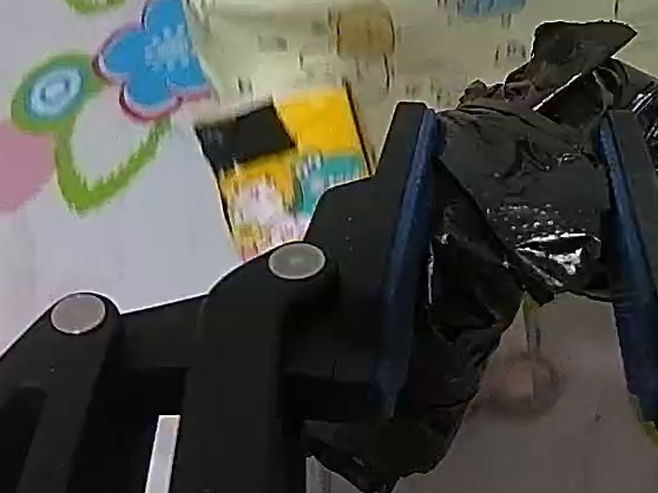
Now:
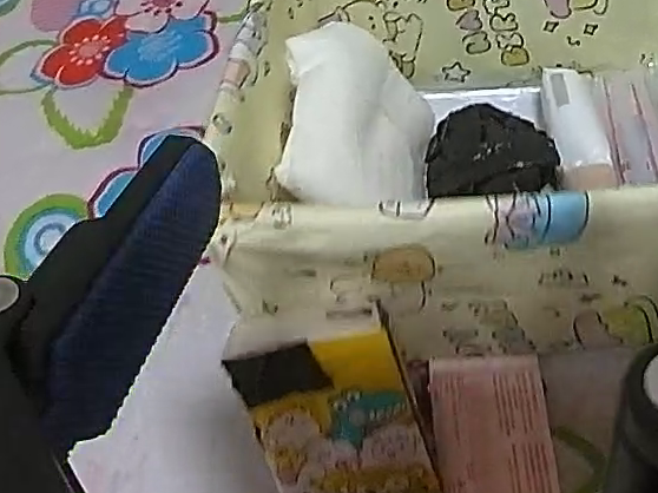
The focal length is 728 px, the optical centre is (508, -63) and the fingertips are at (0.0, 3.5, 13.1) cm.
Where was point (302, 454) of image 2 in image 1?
[265, 233]
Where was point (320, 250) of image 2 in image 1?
[288, 9]
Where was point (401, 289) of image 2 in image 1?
[365, 66]
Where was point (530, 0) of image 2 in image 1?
out of view
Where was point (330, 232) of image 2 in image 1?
out of view
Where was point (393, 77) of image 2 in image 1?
out of view
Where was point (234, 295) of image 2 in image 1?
[211, 79]
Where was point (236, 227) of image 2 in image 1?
out of view
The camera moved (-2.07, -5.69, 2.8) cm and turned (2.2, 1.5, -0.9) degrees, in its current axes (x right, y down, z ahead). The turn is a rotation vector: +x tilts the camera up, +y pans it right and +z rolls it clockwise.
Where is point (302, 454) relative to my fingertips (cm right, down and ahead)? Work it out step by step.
Match in image 1: (265, 233)
Lens distortion: too large to triangulate
Depth by eye ≈ 17.4 cm
Right of the camera ≈ -6.3 cm
Down from the camera ≈ 15.8 cm
Offset = (right, down, depth) - fingertips = (-6.3, 15.8, 17.4) - (0.0, 3.5, 13.1) = (-6.3, 12.3, 4.3) cm
Between the fingers? no
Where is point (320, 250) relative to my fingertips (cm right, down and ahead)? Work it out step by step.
Match in image 1: (288, 9)
Lens distortion: too large to triangulate
Depth by eye ≈ 18.2 cm
Right of the camera ≈ -5.2 cm
Down from the camera ≈ 8.6 cm
Offset = (right, down, depth) - fingertips = (-5.2, 8.6, 18.2) - (0.0, 3.5, 13.1) = (-5.2, 5.1, 5.1) cm
Between the fingers? no
